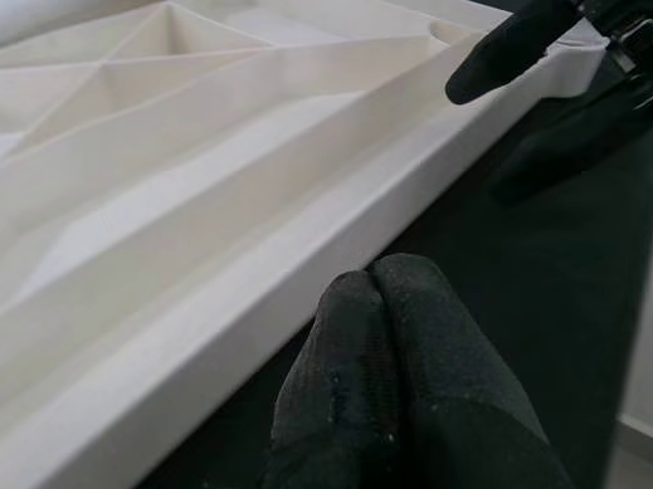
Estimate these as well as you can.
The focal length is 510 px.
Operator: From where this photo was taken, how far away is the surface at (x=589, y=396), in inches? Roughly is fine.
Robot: Close to 7 inches.
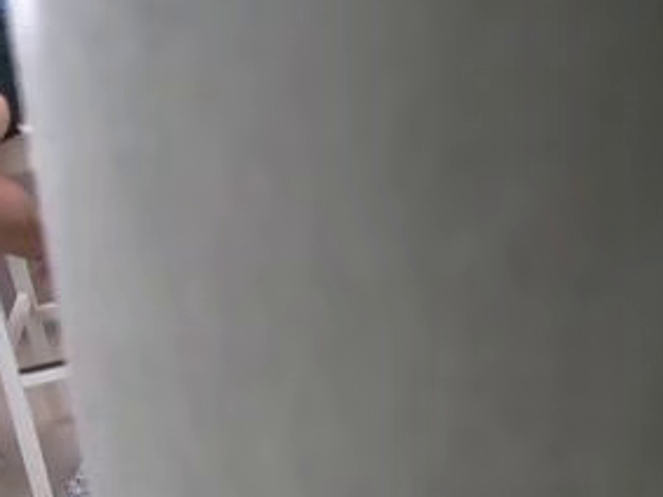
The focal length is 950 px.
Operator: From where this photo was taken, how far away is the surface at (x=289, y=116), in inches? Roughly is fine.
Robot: Close to 2 inches.
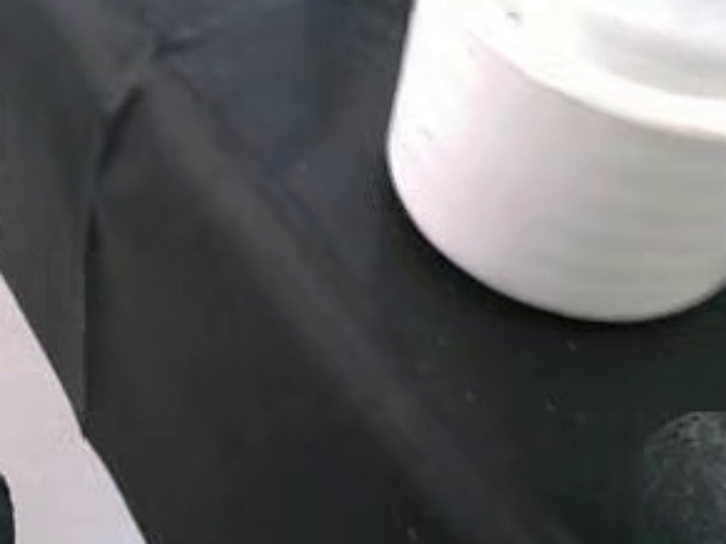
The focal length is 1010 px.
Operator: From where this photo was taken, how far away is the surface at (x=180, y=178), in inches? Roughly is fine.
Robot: Close to 7 inches.
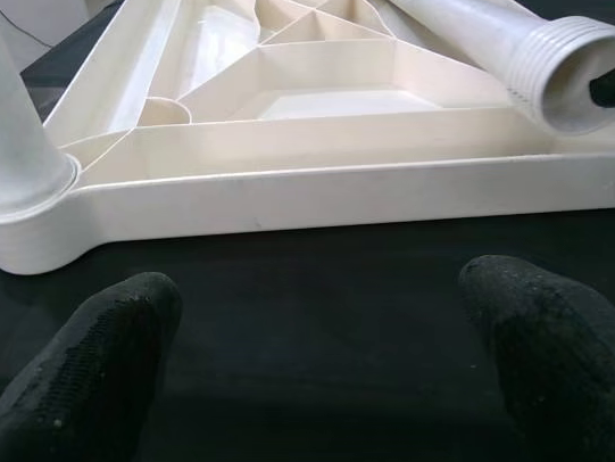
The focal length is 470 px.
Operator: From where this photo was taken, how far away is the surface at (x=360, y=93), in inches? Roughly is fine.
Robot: Close to 13 inches.
